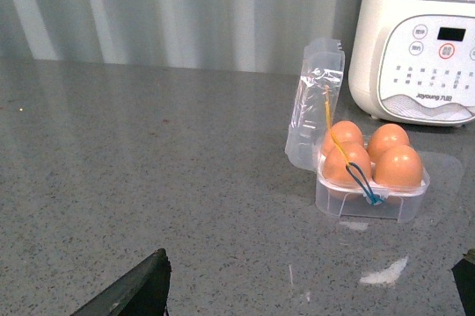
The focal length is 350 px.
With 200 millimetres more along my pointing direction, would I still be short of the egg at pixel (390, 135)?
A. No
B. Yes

B.

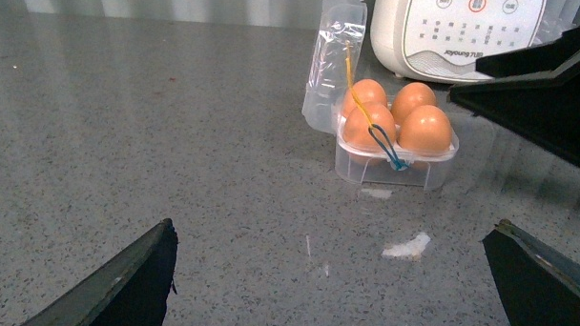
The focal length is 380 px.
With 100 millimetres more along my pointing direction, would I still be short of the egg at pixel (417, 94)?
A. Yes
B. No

A.

